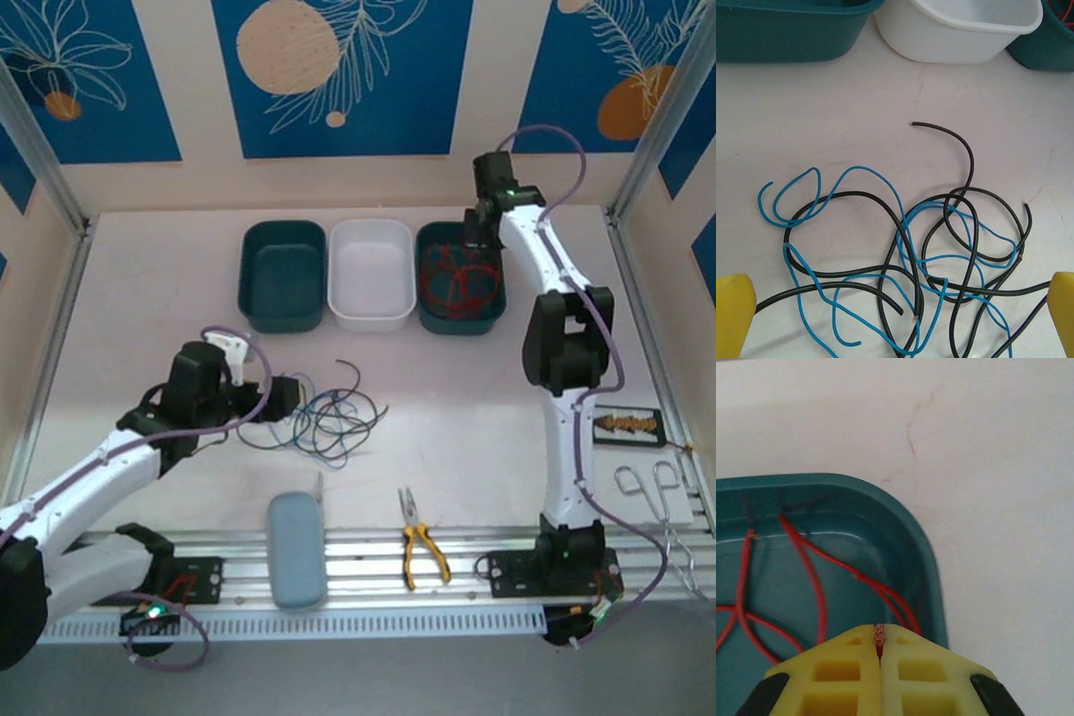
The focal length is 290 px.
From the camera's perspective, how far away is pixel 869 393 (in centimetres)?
20.1

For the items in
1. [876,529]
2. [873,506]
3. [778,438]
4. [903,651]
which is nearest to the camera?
[903,651]

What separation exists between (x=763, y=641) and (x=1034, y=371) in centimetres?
26.1

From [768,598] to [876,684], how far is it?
13.4 cm

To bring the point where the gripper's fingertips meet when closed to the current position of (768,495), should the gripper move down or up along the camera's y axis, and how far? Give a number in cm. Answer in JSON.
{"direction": "up", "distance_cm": 5.2}

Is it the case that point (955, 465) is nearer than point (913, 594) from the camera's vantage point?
No

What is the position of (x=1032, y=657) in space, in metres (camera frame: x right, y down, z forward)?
(0.087, 0.077, 0.191)

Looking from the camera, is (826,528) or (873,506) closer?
(873,506)

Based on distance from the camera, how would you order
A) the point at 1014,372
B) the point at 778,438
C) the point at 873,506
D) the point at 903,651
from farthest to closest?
the point at 1014,372
the point at 778,438
the point at 873,506
the point at 903,651

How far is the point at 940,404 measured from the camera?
0.673ft

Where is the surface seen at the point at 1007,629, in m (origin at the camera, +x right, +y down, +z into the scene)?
(0.072, 0.059, 0.192)

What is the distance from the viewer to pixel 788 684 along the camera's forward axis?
0.059 metres

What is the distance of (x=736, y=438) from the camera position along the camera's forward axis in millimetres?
187

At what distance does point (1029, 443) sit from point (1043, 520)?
55 millimetres

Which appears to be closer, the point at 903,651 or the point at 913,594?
the point at 903,651

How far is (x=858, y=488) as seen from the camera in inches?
4.89

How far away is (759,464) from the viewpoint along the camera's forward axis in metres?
0.186

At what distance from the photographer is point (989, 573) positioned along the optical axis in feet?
0.639

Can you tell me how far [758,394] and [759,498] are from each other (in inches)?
4.16

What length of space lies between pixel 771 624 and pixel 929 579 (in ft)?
0.343

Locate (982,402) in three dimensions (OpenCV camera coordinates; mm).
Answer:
(61, -95, 209)

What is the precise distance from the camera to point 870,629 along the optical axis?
3.40 inches

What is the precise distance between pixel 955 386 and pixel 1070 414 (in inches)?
3.35

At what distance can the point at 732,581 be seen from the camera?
0.171 metres

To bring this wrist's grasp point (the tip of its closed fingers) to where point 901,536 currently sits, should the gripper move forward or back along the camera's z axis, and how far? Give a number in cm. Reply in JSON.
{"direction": "forward", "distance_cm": 4.3}

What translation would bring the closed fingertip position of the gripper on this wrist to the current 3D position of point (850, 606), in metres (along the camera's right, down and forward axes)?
(-0.022, 0.009, 0.084)

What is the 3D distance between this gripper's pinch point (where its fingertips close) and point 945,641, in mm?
39
